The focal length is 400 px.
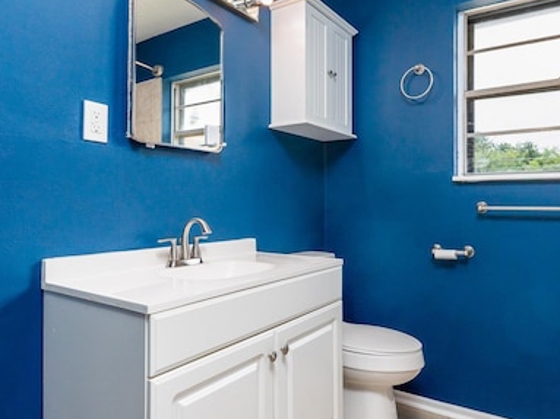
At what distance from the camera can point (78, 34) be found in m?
1.23

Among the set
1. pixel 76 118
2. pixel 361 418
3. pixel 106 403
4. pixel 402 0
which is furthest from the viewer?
pixel 402 0

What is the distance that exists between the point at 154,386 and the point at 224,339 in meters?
0.23

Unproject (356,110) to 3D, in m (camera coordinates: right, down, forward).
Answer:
(0.45, -0.58, 2.30)

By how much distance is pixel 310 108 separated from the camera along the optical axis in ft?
6.28

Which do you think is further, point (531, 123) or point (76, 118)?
point (531, 123)

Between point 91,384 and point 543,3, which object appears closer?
point 91,384

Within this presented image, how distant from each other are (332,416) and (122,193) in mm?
1171

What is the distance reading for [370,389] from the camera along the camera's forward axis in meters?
1.75

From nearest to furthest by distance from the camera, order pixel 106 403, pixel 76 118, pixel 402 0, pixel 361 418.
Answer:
pixel 106 403
pixel 76 118
pixel 361 418
pixel 402 0

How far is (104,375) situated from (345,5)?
226 cm

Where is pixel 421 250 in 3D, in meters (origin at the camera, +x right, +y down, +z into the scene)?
(0.75, 0.21, 2.08)

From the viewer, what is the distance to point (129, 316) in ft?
3.08

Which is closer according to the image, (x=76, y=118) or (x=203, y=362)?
(x=203, y=362)

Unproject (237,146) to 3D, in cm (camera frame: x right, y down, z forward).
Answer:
(-19, -29, 180)

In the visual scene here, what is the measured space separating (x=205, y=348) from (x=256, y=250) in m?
0.89

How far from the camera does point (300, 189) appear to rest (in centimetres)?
221

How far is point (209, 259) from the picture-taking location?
163 centimetres

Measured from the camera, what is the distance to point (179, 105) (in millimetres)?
1520

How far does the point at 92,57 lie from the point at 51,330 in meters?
0.83

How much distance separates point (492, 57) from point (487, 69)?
0.20ft

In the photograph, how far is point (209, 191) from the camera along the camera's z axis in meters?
1.67

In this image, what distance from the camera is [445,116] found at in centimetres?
200
